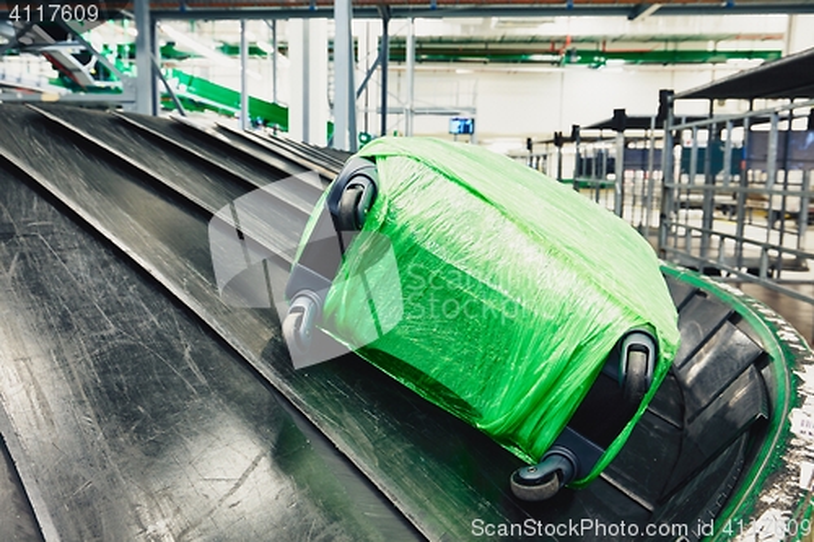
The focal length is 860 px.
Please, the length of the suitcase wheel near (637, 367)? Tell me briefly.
About 8 centimeters.

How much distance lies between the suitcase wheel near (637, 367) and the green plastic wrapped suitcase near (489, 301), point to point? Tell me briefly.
About 18 centimeters, straight-line.

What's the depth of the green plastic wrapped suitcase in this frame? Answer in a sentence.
It's about 100 centimeters away.

